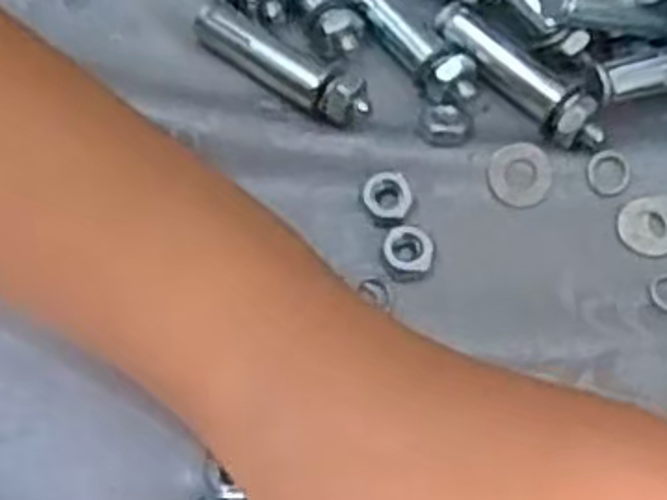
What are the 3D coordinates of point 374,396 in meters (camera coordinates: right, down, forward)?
(0.007, 0.025, 0.200)

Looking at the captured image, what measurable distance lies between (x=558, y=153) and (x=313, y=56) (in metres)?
0.071

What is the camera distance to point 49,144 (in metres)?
0.236

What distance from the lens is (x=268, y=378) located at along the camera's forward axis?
0.204 m

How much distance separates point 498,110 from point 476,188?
0.026 m

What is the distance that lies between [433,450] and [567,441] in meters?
0.022

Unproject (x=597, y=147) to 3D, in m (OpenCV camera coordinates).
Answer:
(0.069, -0.027, 0.303)

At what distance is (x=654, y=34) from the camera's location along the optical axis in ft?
1.030

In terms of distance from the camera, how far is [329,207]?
299 millimetres

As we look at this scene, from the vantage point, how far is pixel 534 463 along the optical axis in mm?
187

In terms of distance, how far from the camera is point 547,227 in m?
0.300

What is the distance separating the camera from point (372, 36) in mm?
317

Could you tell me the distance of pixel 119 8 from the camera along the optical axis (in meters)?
0.320

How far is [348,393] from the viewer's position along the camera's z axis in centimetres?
20.1

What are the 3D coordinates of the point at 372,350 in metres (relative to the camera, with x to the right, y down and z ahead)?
(0.007, 0.018, 0.210)
